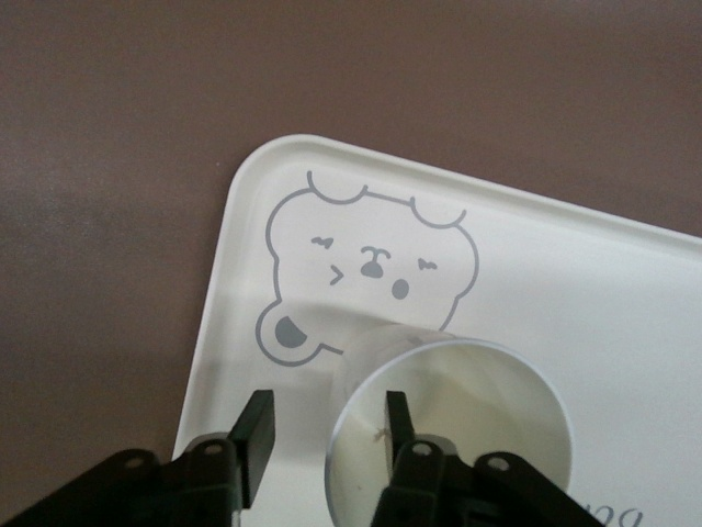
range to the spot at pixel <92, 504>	9.6 centimeters.
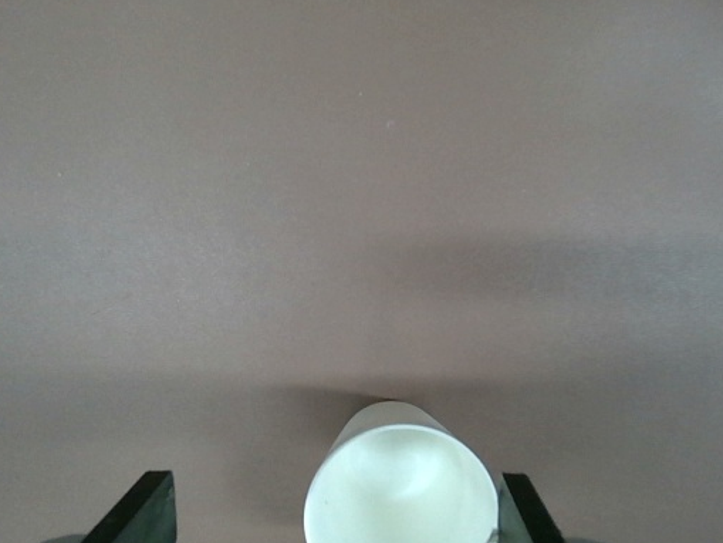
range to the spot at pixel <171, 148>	29.6 centimeters.
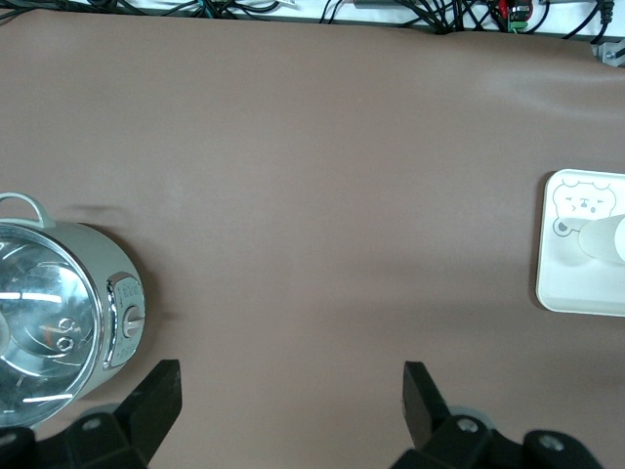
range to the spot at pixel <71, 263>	43.5 centimeters.
